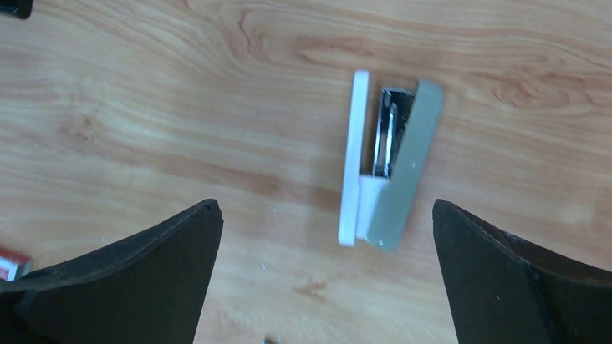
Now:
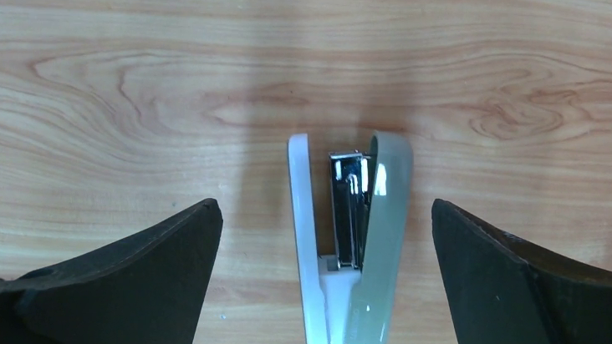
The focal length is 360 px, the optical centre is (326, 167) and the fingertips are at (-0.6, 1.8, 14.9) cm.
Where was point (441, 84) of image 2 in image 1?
[474, 57]
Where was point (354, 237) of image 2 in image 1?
[390, 152]
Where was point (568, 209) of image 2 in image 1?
[564, 174]
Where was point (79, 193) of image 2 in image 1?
[194, 94]
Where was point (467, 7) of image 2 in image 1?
[502, 3]
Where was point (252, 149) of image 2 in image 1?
[326, 82]
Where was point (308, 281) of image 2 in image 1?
[349, 177]
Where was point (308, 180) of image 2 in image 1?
[364, 106]
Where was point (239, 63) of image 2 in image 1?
[328, 18]
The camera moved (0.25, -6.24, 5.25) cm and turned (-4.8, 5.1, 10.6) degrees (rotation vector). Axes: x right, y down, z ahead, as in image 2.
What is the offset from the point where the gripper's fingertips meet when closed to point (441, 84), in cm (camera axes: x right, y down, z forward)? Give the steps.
In image 1: (474, 57)
Lens distortion: small
Without the rotation = (474, 57) rotated by (4.8, -5.1, -10.6) degrees = (417, 4)
Parallax in y = 4 − 84 = -80 px
Pixels from centre = 4 − 167 = -163 px
Depth = (focal length × move down − pixels from centre × move ahead) ÷ parallax = (360 × (-6.24) − (-163) × 5.25) ÷ (-80) = (-2246.4 − (-855.75)) ÷ (-80) = -1390.65 ÷ (-80) = 17.4 cm
Right of the camera = (x − centre x) × depth ÷ focal length = (441 − 326) × 17.4 ÷ 360 = 5.6 cm
Down from the camera = (y − centre y) × depth ÷ focal length = (84 − 167) × 17.4 ÷ 360 = -4.0 cm
From the fingertips = (right, down, depth) − fingertips = (5.6, -4.0, 17.4) − (-0.6, 1.8, 14.9) = (6.2, -5.8, 2.5) cm
Between the fingers? no
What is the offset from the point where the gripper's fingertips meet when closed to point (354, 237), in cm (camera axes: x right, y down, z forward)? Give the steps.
In image 1: (390, 152)
Lens distortion: small
Without the rotation = (390, 152) rotated by (4.8, -5.1, -10.6) degrees = (351, 114)
Parallax in y = 114 − 237 = -123 px
Pixels from centre = 114 − 167 = -53 px
Depth = (focal length × move down − pixels from centre × move ahead) ÷ parallax = (360 × (-6.24) − (-53) × 5.25) ÷ (-123) = (-2246.4 − (-278.25)) ÷ (-123) = -1968.15 ÷ (-123) = 16.0 cm
Right of the camera = (x − centre x) × depth ÷ focal length = (354 − 326) × 16.0 ÷ 360 = 1.2 cm
Down from the camera = (y − centre y) × depth ÷ focal length = (237 − 167) × 16.0 ÷ 360 = 3.1 cm
From the fingertips = (right, down, depth) − fingertips = (1.2, 3.1, 16.0) − (-0.6, 1.8, 14.9) = (1.8, 1.3, 1.1) cm
Between the fingers? maybe
